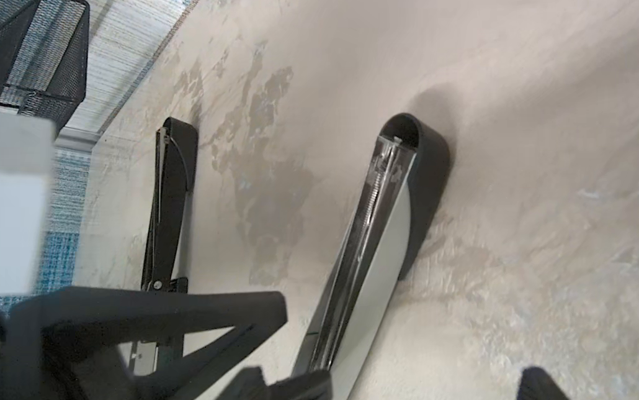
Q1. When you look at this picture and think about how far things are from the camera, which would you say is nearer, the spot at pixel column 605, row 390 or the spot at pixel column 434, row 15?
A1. The spot at pixel column 605, row 390

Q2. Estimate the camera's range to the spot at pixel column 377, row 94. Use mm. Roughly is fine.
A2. 224 millimetres

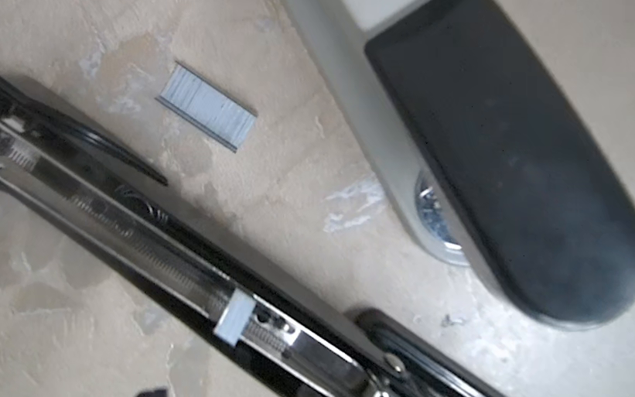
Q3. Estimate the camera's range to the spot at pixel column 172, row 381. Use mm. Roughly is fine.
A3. 176 millimetres

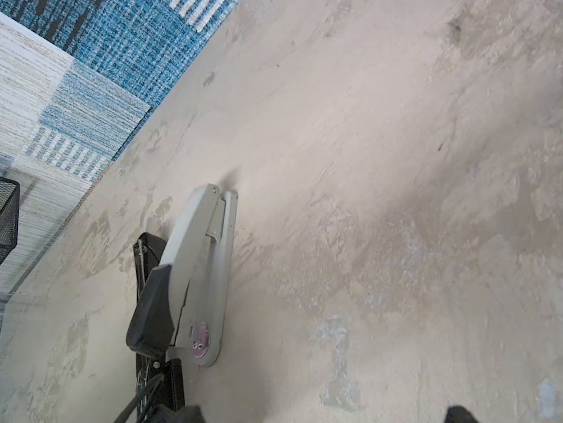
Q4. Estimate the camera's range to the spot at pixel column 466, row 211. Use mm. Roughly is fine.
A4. 186 millimetres

